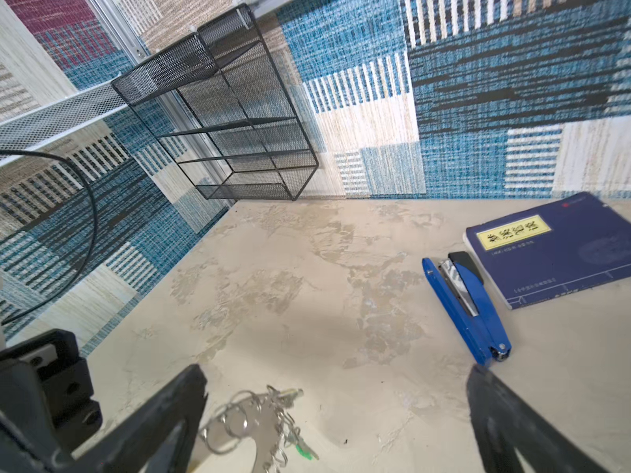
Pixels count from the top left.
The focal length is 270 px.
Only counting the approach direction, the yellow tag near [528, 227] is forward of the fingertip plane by 28.8 centimetres.
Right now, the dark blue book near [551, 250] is 39.4 centimetres from the gripper tips.
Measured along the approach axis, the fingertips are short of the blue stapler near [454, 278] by 23.3 centimetres.
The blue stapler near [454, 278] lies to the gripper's right.
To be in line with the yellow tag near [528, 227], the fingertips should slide 28.5 centimetres to the right.
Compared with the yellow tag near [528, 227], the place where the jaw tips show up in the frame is lower.
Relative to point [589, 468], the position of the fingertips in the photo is higher.
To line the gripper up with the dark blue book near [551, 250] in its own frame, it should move 29.4 centimetres to the right and 9.3 centimetres down.
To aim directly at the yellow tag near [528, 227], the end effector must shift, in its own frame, down.
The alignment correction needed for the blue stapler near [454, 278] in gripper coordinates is 16.4 centimetres to the right and 12.5 centimetres down.
